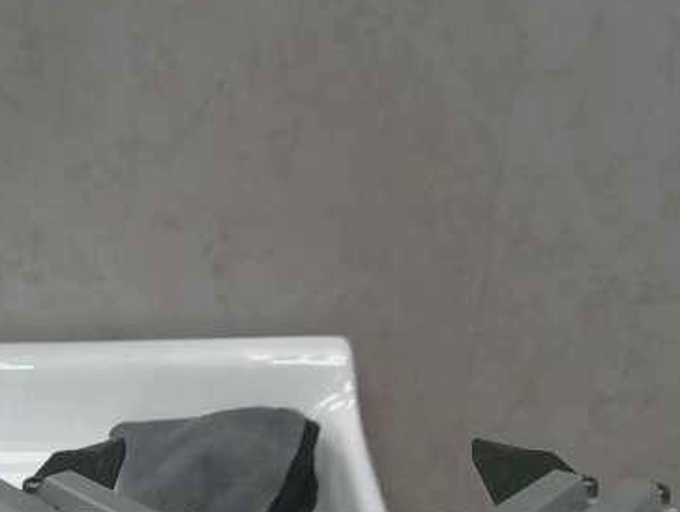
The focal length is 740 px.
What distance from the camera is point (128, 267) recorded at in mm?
395

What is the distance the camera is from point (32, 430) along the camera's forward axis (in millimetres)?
379

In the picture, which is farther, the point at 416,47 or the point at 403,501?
the point at 403,501

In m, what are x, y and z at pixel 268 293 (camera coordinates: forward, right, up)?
(0.418, -0.042, -0.022)

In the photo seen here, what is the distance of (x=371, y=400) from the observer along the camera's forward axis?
464 mm

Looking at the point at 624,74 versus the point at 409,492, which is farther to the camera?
the point at 409,492

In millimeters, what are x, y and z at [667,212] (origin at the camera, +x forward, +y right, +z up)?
(439, 186, 24)

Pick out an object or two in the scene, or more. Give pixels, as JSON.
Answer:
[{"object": "towel", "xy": [206, 458]}]

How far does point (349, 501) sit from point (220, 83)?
0.215 m

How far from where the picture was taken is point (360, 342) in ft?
1.456

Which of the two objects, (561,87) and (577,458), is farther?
(577,458)

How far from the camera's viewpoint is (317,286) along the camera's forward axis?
0.422 m

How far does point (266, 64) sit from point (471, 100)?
108 mm

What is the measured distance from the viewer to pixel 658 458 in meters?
0.526

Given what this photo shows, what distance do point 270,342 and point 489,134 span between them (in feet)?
0.537

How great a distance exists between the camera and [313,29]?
36.0 cm

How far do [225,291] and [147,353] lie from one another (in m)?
0.056

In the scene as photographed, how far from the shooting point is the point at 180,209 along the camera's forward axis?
38.7 centimetres
